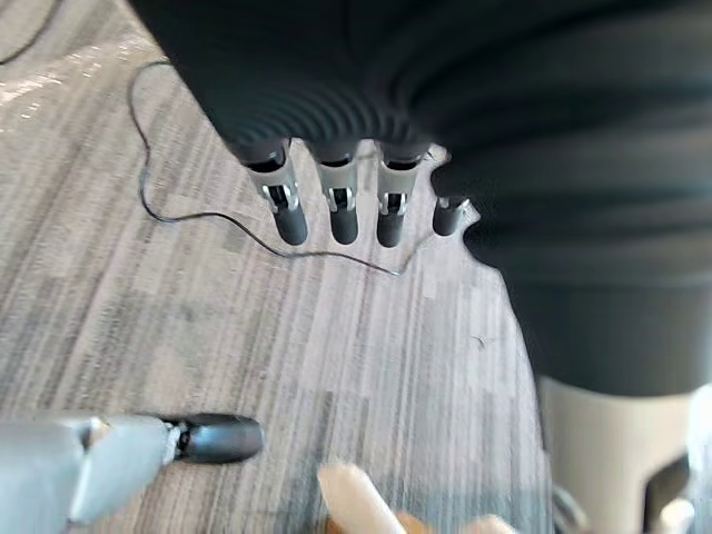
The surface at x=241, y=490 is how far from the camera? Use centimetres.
52.1 cm
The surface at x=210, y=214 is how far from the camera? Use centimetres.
61.2 cm
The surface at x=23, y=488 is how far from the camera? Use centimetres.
19.2 cm
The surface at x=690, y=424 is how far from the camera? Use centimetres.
5.9 cm
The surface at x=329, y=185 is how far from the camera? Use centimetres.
15.2 cm
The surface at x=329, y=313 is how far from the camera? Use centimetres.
64.4 cm
